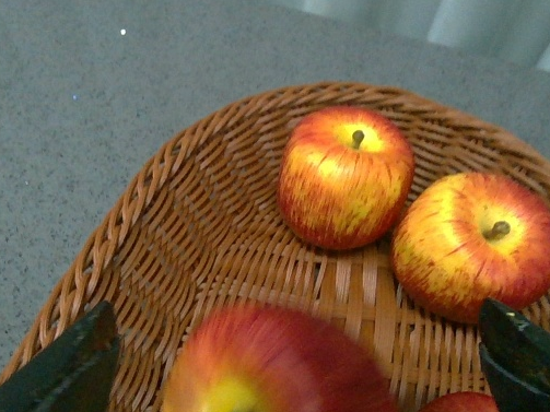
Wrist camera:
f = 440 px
How do the apple seen at (346, 168) and the wicker basket compare, which is closer to the camera?
Answer:
The apple.
Confirm or deny: the apple seen at (346, 168) is wider than 3.4 inches. Write 1 for yes and 0 for no.
Answer:
0
